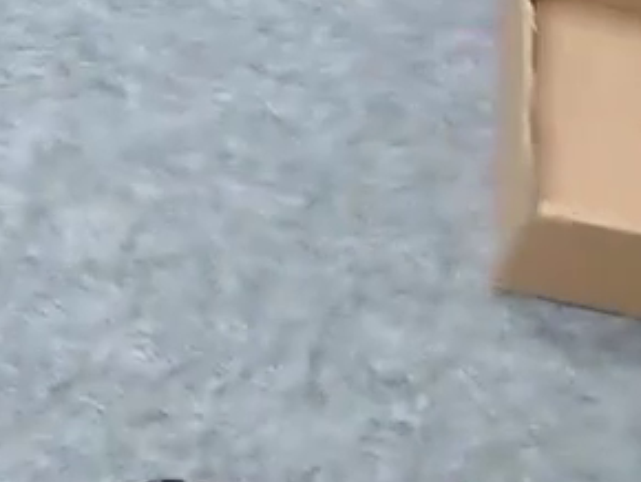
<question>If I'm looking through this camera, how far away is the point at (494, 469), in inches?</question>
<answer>11.2 in.</answer>
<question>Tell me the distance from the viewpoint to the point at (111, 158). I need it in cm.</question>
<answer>34.0 cm.</answer>
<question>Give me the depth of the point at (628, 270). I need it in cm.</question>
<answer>30.7 cm.</answer>
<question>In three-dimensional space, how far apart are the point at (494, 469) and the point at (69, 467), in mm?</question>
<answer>119 mm.</answer>
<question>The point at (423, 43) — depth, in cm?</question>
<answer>38.6 cm.</answer>
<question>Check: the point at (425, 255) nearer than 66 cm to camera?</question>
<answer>Yes.</answer>
